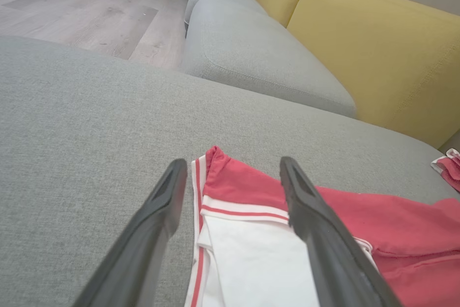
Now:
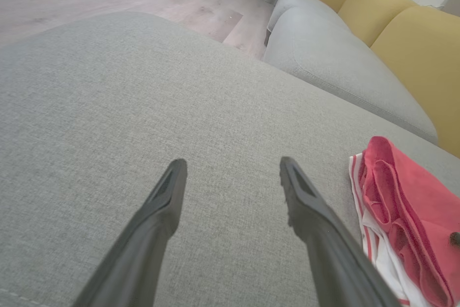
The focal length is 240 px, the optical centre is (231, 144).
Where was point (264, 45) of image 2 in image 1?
[184, 39]
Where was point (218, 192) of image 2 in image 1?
[70, 277]
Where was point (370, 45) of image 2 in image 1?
[286, 25]
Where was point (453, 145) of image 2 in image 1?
[370, 111]
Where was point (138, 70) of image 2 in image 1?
out of view
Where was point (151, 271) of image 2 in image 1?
on the gripper
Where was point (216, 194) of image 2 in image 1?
[68, 281]
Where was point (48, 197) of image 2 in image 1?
out of view
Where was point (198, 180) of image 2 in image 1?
[40, 270]
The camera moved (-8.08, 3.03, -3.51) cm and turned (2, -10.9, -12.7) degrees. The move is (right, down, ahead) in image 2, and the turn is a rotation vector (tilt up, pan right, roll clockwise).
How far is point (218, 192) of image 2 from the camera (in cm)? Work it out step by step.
In image 1: (70, 277)
Lens distortion: too large to triangulate
Depth by eye ≈ 20.3 cm
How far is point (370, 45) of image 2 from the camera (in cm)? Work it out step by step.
In image 1: (286, 25)
Lens distortion: small
Without the rotation = (286, 25) rotated by (-2, 10.9, 12.7) degrees = (361, 48)
Shift in x = 361 - 370 = -9 px, too small to triangulate
Depth by eye ≈ 157.8 cm
